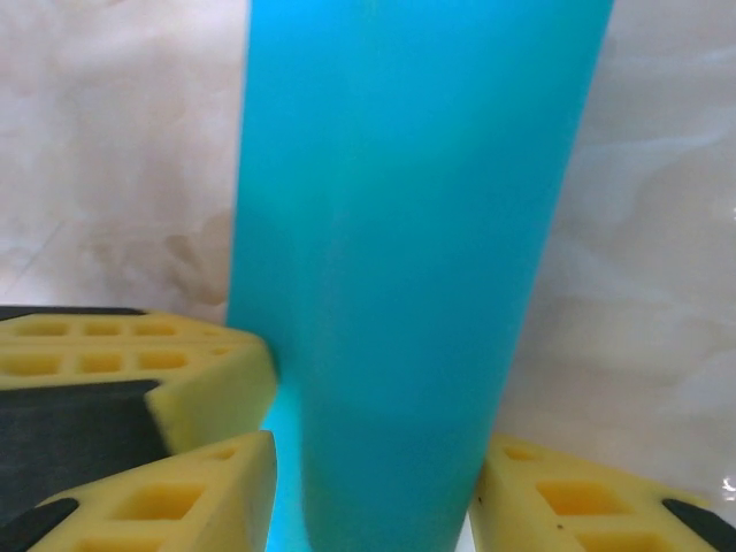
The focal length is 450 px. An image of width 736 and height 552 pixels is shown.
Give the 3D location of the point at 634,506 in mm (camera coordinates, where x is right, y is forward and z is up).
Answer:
(37, 62, -31)

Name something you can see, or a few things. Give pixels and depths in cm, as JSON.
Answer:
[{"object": "paper", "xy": [403, 230], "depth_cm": 7.5}]

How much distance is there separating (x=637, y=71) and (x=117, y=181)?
0.137m

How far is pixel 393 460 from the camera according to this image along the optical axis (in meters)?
0.082

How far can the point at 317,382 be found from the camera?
8.9 centimetres

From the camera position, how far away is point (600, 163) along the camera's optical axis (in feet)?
0.268

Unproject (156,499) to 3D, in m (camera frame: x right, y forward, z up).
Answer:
(-0.034, 0.071, -0.035)

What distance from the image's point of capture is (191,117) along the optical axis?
4.72 inches

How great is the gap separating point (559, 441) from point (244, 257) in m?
0.087

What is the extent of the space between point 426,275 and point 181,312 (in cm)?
9.1

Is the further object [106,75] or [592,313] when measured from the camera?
[106,75]

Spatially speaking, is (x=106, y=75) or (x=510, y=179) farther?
(x=106, y=75)

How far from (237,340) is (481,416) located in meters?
0.061

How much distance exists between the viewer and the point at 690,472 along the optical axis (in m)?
0.085

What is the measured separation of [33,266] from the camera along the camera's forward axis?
16.7cm

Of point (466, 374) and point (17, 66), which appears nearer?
point (466, 374)

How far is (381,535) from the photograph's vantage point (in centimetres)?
8.7

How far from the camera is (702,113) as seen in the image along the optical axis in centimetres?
7.4
